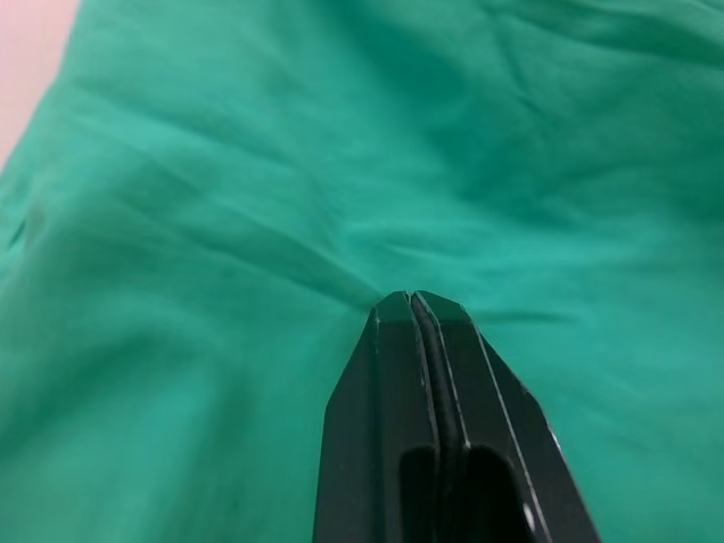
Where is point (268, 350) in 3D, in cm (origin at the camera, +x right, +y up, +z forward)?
(-1.7, -1.4, 8.3)

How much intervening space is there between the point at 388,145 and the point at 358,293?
0.039 m

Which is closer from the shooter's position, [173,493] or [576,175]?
[173,493]

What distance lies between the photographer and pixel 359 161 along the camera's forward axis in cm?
10.6

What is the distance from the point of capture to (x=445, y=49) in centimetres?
10.4

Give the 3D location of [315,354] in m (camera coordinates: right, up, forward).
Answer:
(-0.009, -0.016, 0.087)

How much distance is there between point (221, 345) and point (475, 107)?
0.258 feet

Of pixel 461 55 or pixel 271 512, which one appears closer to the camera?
pixel 271 512

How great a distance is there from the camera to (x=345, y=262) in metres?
0.095

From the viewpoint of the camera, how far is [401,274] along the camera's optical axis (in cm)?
9.8

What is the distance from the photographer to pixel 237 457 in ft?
0.238

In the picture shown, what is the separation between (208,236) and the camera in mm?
84

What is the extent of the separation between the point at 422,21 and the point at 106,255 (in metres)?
0.086

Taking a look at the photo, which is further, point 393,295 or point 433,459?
point 393,295

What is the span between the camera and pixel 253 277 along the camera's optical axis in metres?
0.086

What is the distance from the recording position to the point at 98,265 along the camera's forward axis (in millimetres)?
75

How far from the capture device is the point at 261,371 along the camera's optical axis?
0.081 meters

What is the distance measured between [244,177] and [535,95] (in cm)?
6.9

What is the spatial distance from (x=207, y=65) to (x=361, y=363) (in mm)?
73

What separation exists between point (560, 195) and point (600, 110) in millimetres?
21

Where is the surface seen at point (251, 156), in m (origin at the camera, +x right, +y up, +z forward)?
(-0.023, 0.024, 0.094)
